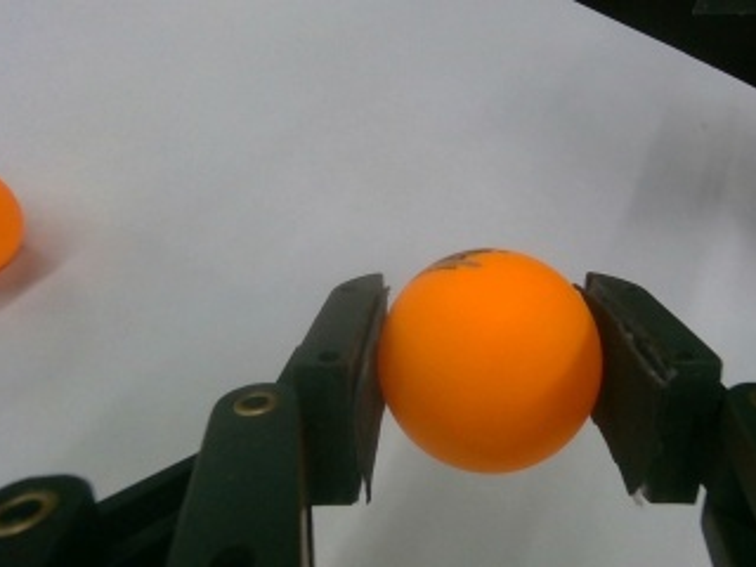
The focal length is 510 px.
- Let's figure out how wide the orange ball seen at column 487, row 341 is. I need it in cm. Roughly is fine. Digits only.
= 3
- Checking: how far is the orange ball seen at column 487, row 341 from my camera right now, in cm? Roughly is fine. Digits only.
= 7
